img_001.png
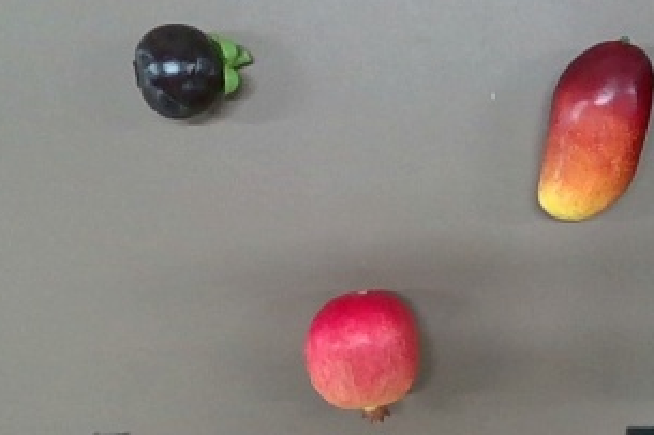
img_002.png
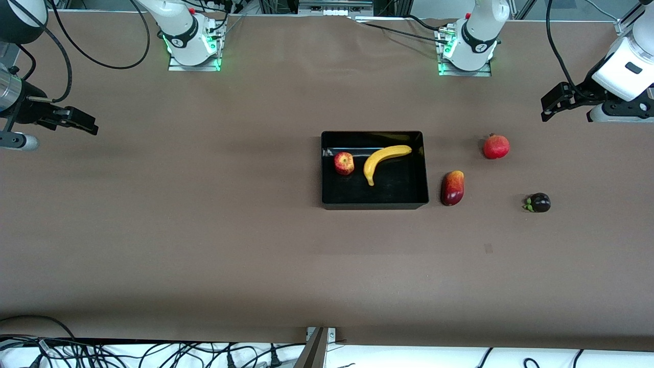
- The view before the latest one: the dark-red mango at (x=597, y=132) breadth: 2.5 inches
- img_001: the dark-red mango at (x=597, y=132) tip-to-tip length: 4.6 inches
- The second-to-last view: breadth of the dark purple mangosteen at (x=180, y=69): 2.5 inches
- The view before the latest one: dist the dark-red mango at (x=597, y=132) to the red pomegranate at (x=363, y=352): 8.0 inches
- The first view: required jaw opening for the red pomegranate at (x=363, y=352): 3.1 inches
